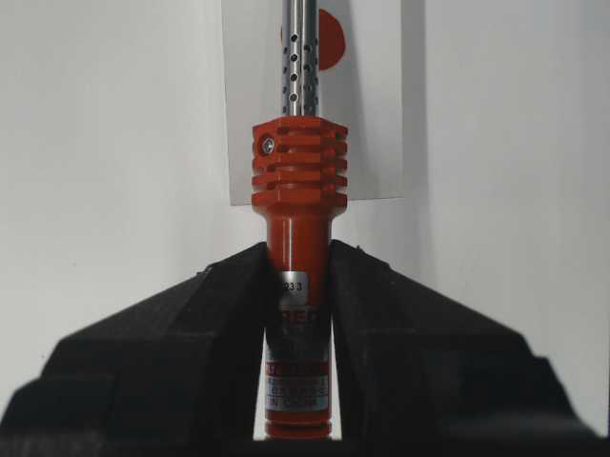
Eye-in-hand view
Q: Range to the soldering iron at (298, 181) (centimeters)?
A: 14.7 cm
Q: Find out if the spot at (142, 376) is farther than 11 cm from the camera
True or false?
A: false
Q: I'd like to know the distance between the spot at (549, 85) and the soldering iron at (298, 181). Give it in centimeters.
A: 11.7 cm
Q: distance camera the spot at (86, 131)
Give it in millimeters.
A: 198 mm
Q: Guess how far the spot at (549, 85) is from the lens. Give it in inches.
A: 8.5 in
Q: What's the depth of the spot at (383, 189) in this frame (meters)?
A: 0.197 m
